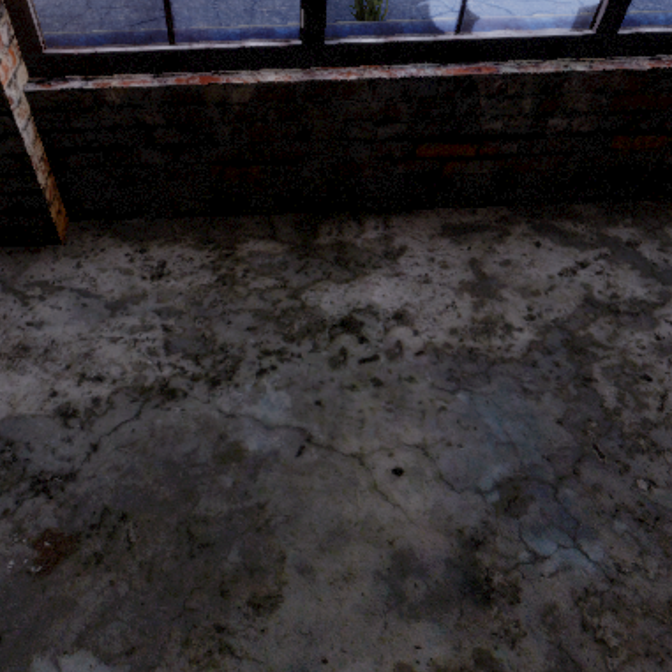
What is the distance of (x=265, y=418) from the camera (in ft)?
7.38

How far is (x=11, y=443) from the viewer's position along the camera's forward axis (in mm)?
2055

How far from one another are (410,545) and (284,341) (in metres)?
1.04

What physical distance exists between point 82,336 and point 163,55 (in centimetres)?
131

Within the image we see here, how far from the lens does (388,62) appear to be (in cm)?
279

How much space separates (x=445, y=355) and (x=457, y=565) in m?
0.94

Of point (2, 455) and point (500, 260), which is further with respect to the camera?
point (500, 260)

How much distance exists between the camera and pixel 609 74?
2.87 metres

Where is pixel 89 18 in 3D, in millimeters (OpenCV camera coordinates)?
(-3406, -4295, 7805)

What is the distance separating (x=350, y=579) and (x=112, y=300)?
1689 millimetres

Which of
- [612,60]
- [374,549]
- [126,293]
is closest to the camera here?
[374,549]

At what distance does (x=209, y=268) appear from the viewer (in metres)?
2.82

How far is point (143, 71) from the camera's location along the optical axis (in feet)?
8.63

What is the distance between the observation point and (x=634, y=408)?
8.04 ft

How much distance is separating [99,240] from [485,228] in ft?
6.69

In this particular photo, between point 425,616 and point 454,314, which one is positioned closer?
point 425,616

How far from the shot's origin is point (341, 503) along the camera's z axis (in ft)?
6.66

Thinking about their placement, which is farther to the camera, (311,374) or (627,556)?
(311,374)

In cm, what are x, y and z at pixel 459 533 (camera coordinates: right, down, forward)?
(42, 70, 200)

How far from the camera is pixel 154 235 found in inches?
117

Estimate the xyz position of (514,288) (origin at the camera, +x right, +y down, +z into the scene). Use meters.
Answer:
(0.83, -0.21, 2.89)

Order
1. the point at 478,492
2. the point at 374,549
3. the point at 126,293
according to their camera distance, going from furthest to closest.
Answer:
the point at 126,293 > the point at 478,492 > the point at 374,549

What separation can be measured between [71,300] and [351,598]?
1.87 meters
